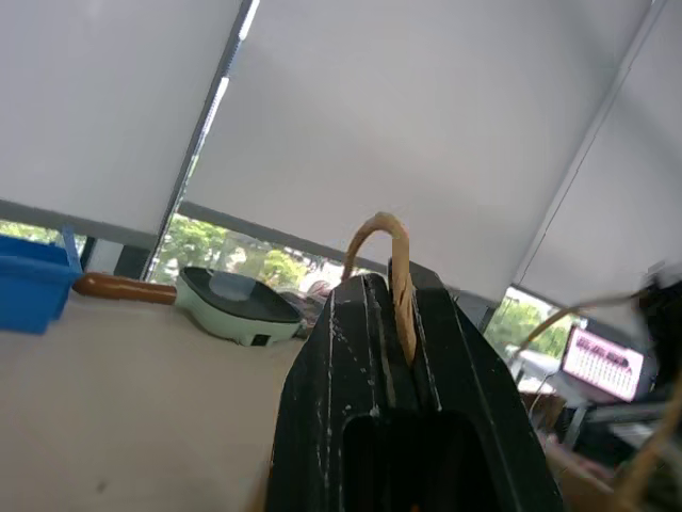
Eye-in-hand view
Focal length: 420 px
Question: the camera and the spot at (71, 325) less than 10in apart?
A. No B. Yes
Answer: A

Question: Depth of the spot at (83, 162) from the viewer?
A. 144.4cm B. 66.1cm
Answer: B

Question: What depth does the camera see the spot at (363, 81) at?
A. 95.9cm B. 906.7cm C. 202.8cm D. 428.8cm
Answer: A

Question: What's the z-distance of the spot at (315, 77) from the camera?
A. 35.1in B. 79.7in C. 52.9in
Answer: A

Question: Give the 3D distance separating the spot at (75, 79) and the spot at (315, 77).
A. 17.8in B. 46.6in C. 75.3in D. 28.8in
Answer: A

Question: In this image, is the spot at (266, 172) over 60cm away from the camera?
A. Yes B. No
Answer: A

